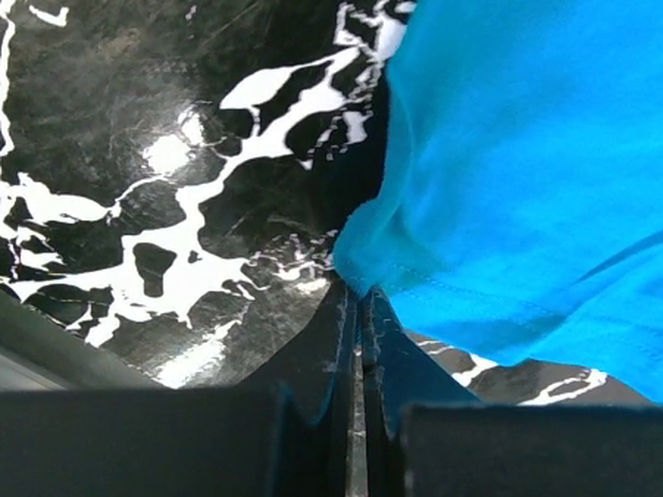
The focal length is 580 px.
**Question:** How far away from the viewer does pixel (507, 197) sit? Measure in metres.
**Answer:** ~0.137 metres.

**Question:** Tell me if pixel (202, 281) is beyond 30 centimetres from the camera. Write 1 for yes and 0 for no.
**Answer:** 0

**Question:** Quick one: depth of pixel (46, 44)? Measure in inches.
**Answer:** ~4.4 inches.

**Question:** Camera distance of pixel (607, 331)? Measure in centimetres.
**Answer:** ~17.1 centimetres.

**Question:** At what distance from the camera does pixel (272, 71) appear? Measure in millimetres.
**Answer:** ~118 millimetres.

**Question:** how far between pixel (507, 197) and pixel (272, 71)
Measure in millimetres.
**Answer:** ~63 millimetres.

